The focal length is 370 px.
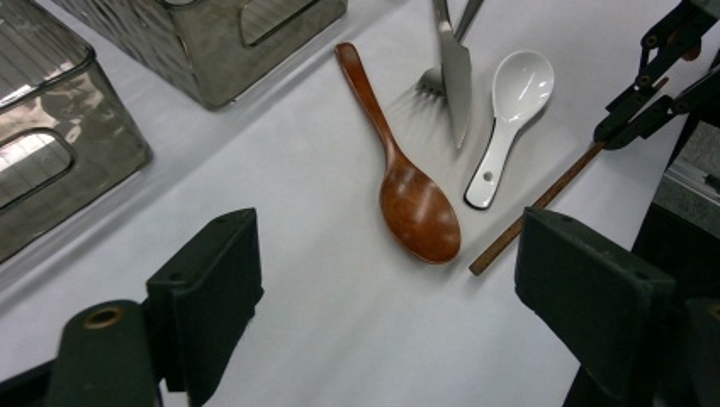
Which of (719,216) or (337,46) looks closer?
(337,46)

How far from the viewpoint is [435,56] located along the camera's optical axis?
0.292 meters

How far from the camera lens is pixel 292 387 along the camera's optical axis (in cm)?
17.6

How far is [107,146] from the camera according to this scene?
19.1 centimetres

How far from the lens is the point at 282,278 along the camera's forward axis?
0.654 feet

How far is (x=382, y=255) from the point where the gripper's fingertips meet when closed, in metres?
0.100

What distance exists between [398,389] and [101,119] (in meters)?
0.196

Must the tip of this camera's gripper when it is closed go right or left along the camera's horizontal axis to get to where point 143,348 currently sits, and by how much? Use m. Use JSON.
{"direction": "left", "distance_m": 0.042}

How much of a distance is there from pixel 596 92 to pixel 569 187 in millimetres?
103

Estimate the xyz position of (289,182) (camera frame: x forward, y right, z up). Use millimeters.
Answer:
(227, -43, 13)

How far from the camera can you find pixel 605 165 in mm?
258

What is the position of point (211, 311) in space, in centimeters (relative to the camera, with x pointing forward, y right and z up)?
(7.1, -2.9, -2.1)

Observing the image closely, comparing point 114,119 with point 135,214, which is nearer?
point 114,119

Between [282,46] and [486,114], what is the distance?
154mm

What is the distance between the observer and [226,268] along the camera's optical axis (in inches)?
3.03

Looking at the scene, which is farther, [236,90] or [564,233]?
[236,90]

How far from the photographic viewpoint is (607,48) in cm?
31.8

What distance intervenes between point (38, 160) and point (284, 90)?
0.145m

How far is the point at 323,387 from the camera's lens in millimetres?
177

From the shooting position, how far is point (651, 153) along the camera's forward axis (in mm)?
268

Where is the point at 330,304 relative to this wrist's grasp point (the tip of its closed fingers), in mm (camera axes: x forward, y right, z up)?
(82, -25, -46)

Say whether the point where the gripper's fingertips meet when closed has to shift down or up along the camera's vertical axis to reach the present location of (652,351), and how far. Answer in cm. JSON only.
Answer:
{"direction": "down", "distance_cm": 1.8}

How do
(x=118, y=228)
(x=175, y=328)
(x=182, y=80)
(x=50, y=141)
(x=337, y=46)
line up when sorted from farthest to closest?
1. (x=337, y=46)
2. (x=182, y=80)
3. (x=118, y=228)
4. (x=50, y=141)
5. (x=175, y=328)

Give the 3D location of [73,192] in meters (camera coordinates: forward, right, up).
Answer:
(0.192, -0.150, 0.006)

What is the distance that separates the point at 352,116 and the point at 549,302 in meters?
0.196

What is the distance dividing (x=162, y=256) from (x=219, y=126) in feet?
0.300

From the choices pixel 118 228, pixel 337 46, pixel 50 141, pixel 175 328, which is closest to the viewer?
pixel 175 328
